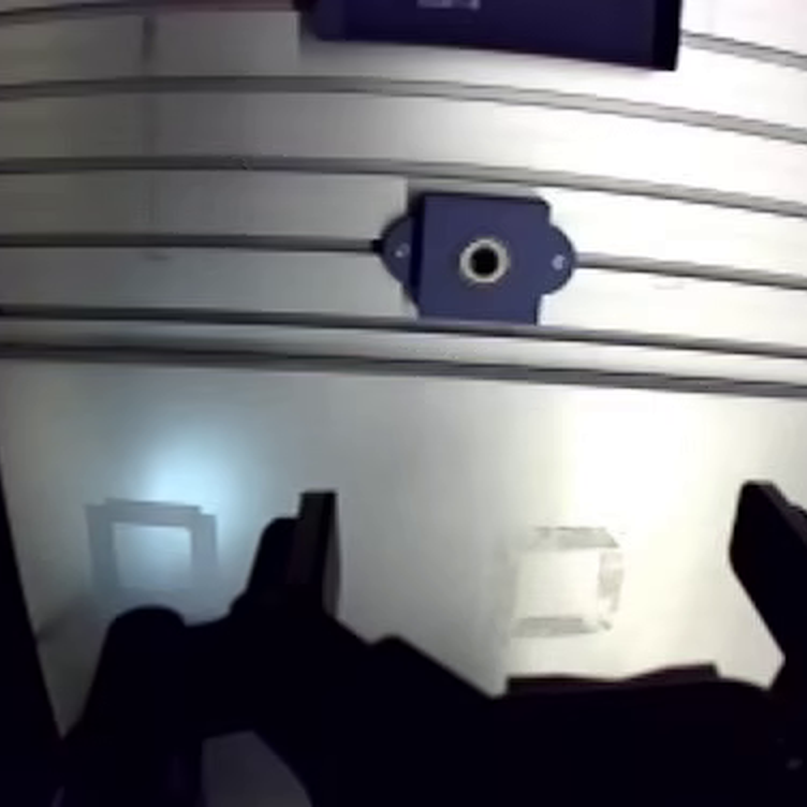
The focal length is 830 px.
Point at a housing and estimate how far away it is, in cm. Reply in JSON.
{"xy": [434, 232], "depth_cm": 47.8}
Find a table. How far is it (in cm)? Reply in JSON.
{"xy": [346, 441], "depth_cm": 54.6}
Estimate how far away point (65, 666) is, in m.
0.62
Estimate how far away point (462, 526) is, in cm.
57.1
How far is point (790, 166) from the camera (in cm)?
47.9
